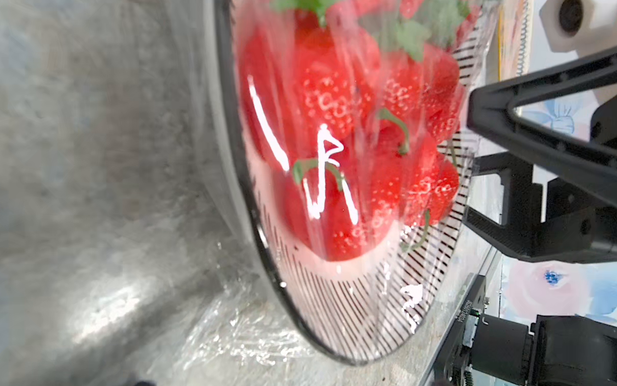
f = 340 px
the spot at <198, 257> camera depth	102 millimetres
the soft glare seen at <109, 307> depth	82 millimetres
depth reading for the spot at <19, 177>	66 millimetres
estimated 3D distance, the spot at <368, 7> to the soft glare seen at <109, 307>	96 millimetres
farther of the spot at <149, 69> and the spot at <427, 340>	the spot at <427, 340>
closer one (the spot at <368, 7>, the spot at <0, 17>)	the spot at <0, 17>
